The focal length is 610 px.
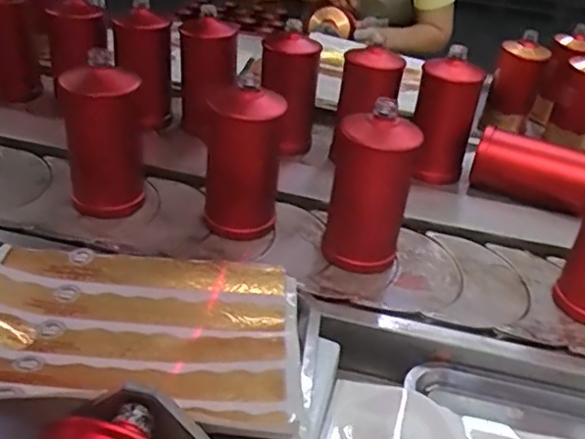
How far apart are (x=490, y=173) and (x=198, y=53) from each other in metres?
0.48

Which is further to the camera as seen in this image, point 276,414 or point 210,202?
point 210,202

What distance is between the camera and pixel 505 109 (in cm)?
111.3

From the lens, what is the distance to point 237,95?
0.66 meters

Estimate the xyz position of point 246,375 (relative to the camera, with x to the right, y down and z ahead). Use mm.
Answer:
(-38, 129, 503)

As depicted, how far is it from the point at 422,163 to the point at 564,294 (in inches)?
11.26

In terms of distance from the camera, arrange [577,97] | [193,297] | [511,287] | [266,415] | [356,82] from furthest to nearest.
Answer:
[577,97], [356,82], [511,287], [193,297], [266,415]

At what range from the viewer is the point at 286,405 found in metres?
0.47

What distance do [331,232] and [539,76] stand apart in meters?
0.65

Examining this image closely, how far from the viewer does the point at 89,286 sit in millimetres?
595

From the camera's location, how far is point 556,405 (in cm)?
57.6

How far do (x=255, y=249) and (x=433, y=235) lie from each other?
231 millimetres

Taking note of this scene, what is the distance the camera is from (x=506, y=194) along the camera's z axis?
0.91m

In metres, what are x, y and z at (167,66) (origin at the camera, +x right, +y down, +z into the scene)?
(-0.199, -0.243, 0.965)

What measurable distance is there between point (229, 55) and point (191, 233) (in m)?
0.36

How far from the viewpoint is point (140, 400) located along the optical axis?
379 millimetres

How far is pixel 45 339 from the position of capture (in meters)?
0.52

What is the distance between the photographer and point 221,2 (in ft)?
8.26

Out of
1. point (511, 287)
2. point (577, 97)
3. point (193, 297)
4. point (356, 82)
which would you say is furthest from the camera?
point (577, 97)

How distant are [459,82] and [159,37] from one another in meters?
0.45

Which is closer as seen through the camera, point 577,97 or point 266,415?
point 266,415

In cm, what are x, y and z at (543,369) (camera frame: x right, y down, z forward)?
(24.6, 14.8, 59.3)

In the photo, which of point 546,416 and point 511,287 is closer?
point 546,416
